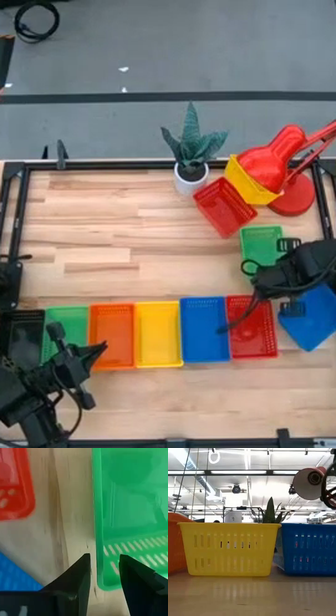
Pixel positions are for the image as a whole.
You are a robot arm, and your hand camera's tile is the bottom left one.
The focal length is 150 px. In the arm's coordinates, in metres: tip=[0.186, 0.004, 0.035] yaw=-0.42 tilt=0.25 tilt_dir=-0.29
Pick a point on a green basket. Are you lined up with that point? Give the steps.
Green basket: at (154, 513)
Spot straight below the gripper: (88, 531)
Error right in the image ≈ 0.077 m
Error up in the image ≈ 0.018 m
Image right, in the arm's axes = (cos(yaw), sin(yaw)) = (cos(-0.42), sin(-0.42)) = (0.913, -0.408)
Image up, in the arm's axes = (-sin(yaw), cos(yaw)) = (0.408, 0.913)
Move = error right × image right + error up × image up = 0.077 × (0.913, -0.408) + 0.018 × (0.408, 0.913) = (0.078, -0.015) m
Goal = tip + move = (0.186, 0.004) + (0.078, -0.015) = (0.264, -0.011) m
Distance to move = √(0.078² + (-0.015)²) = 0.079 m
Lined up (within 0.02 m)? 0.079 ≥ 0.02, so no
